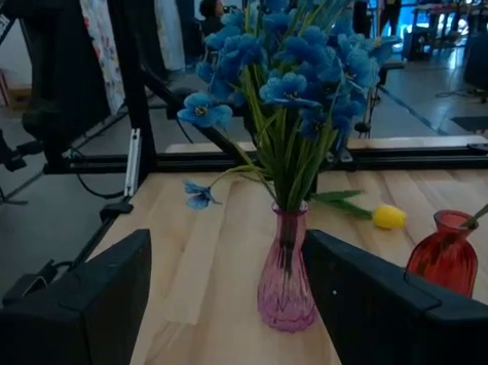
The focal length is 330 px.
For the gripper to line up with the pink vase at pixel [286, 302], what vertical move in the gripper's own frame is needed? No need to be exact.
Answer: The pink vase at pixel [286, 302] is 182 millimeters down.
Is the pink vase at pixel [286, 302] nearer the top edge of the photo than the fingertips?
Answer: No.
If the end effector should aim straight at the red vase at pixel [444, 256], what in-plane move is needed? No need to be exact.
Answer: That's 239 millimeters to the right and 129 millimeters down.
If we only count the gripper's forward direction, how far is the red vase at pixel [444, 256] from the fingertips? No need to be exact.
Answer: About 195 millimeters along the axis.
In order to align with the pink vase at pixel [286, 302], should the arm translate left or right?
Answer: Right, judging by the image.
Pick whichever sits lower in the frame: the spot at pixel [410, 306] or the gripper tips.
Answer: In the frame, the spot at pixel [410, 306] appears lower than the gripper tips.
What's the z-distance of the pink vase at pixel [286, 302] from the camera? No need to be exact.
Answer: The pink vase at pixel [286, 302] sits about 350 millimeters away.
